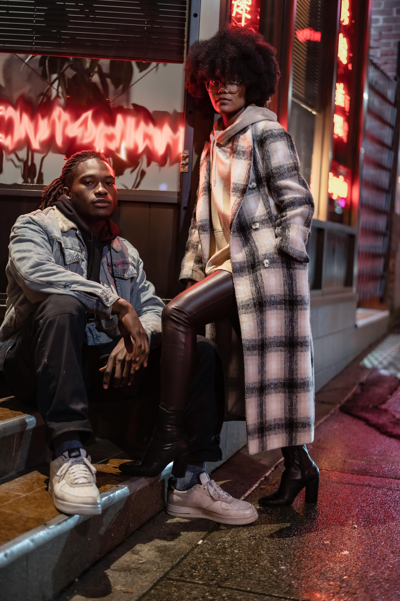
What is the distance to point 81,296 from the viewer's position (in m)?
2.52

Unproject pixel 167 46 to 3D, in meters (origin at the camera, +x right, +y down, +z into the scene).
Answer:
(-0.22, -1.70, 3.63)

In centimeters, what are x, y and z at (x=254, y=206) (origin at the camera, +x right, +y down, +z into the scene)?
(29, -50, 286)

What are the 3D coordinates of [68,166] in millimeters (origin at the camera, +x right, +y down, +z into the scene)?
(-752, -769, 3098)

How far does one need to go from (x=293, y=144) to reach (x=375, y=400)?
128 inches

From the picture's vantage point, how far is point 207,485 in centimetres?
275

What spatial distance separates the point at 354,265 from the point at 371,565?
4.88m

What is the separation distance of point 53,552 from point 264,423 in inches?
49.3

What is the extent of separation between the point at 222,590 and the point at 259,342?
1189mm

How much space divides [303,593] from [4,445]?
144 centimetres

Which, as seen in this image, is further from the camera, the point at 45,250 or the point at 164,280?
the point at 164,280

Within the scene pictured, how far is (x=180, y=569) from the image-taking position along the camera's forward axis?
7.38 ft

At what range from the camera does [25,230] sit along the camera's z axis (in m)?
2.73

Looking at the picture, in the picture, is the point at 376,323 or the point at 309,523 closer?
the point at 309,523

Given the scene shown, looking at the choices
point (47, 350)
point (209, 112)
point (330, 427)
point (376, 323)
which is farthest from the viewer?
point (376, 323)

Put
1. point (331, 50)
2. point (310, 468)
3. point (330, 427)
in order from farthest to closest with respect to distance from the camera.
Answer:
1. point (331, 50)
2. point (330, 427)
3. point (310, 468)

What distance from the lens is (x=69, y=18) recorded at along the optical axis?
3643 millimetres

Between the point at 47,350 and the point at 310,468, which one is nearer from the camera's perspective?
the point at 47,350

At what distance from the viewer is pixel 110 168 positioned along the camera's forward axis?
3119 millimetres

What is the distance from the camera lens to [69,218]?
2920mm

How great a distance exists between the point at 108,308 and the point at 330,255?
3.91 meters

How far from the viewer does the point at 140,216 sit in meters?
3.72

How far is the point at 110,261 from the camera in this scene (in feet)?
10.0
